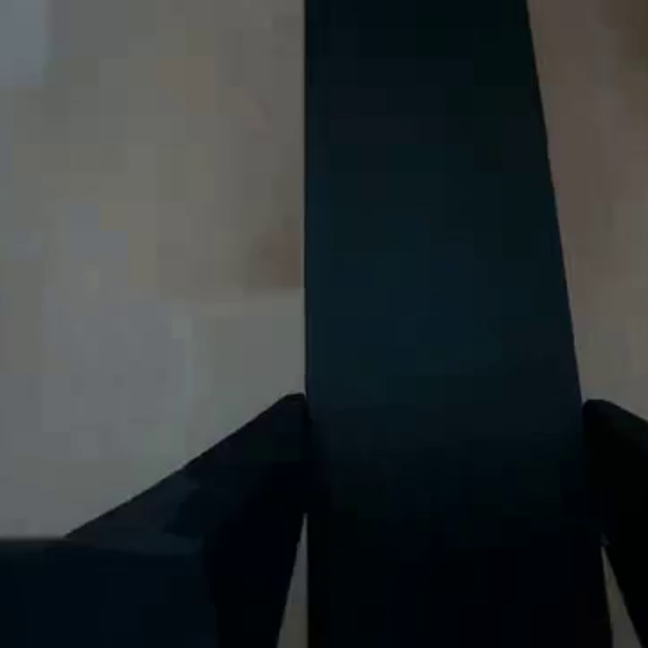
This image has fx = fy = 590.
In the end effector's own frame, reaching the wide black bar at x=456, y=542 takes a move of 0.000 m to the right, 0.007 m down and 0.023 m back.
